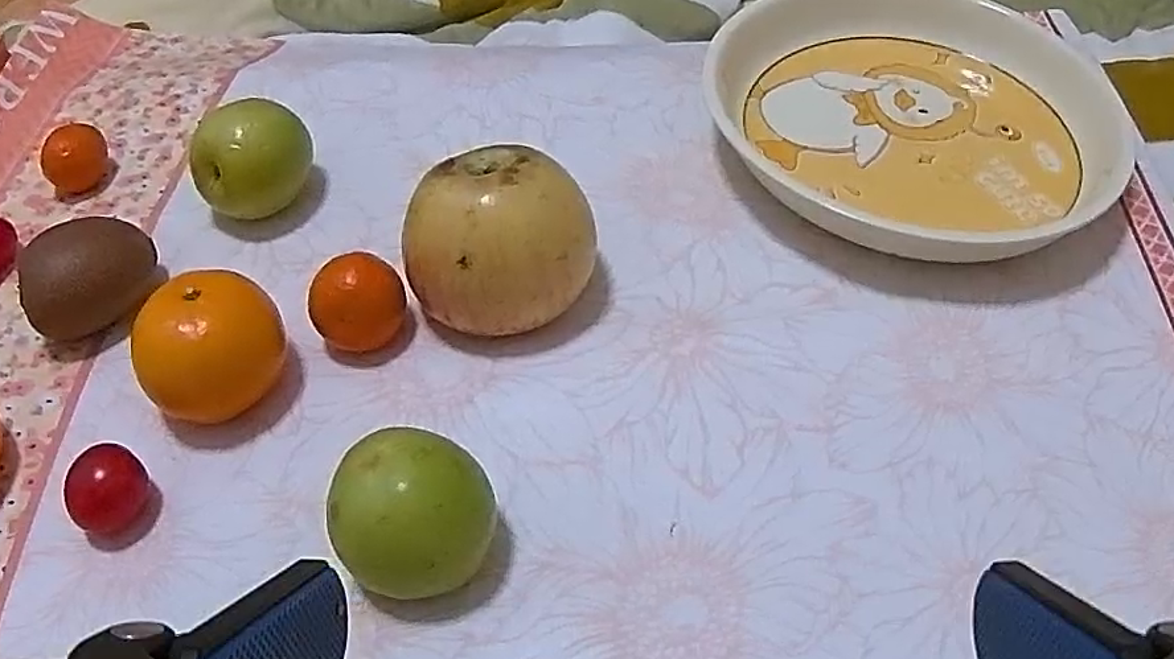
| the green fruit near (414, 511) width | 2.0 in |
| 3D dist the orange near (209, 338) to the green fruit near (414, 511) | 4.3 in |
